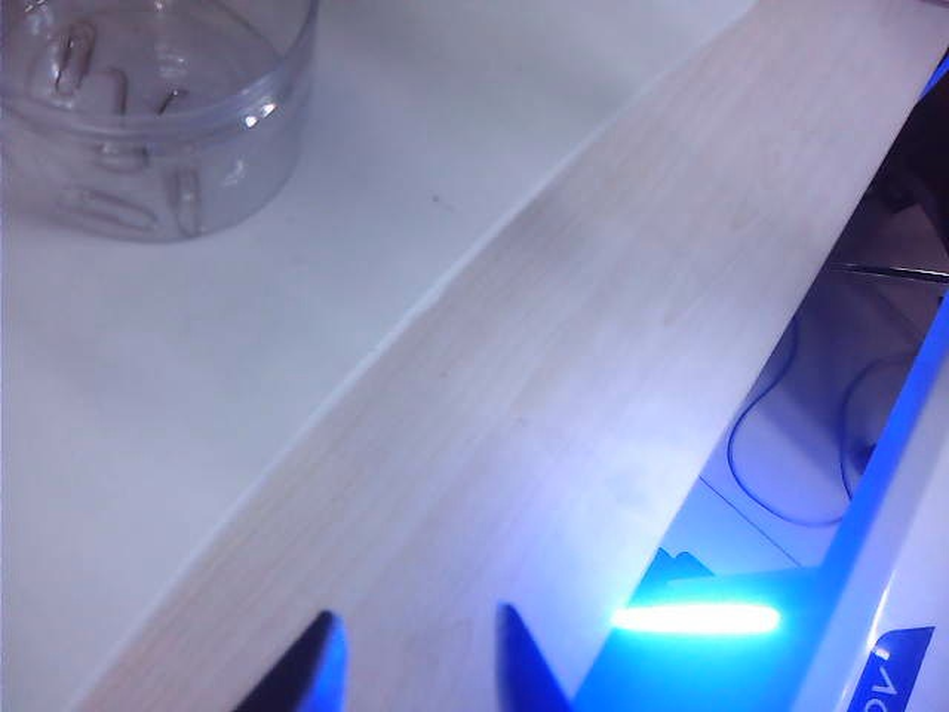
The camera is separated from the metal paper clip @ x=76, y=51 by 224 mm.
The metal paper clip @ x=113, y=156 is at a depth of 220 mm.
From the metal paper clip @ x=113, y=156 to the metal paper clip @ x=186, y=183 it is 23 mm.
